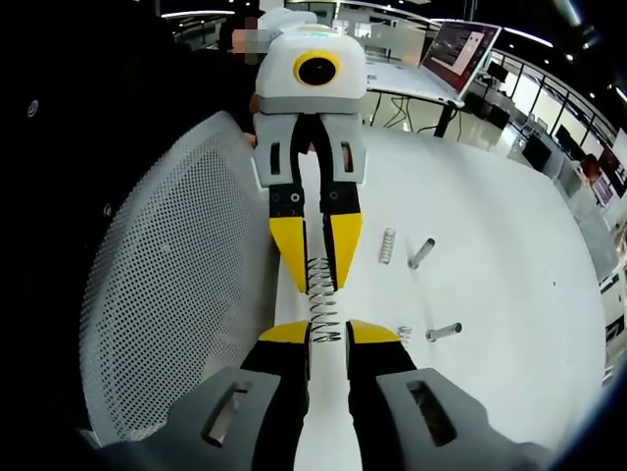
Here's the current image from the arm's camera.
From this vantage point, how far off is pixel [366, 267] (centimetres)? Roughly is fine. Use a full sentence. The distance between the lens and pixel [366, 267] is 26 cm.
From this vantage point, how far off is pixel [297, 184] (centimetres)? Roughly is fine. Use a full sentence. The distance between the lens and pixel [297, 184] is 13 cm.
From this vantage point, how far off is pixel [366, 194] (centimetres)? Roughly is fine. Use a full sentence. The distance between the lens and pixel [366, 194] is 34 cm.
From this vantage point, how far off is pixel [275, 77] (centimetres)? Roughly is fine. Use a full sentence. The distance between the lens and pixel [275, 77] is 10 cm.
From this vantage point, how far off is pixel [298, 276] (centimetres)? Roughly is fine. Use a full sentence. The distance between the lens and pixel [298, 276] is 12 cm.
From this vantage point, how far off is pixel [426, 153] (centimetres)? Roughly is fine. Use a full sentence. The distance between the lens and pixel [426, 153] is 45 cm.
